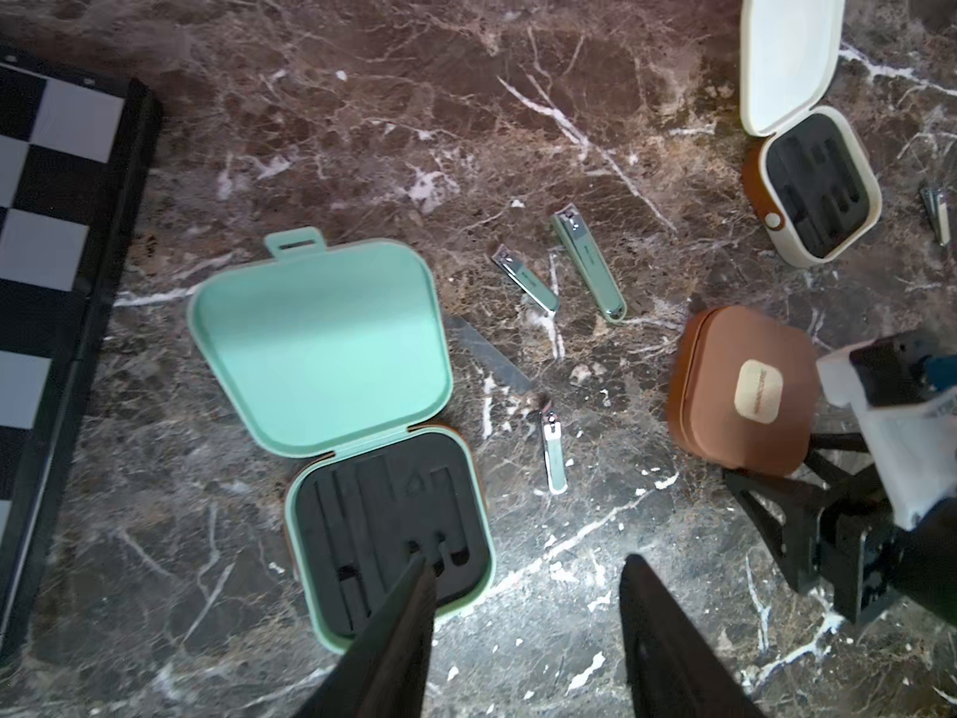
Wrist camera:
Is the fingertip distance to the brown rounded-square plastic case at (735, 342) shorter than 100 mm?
No

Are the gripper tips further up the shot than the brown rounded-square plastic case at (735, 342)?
No

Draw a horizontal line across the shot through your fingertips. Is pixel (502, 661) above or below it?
Below

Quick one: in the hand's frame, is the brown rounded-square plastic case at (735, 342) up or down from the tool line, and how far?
Down 41 mm

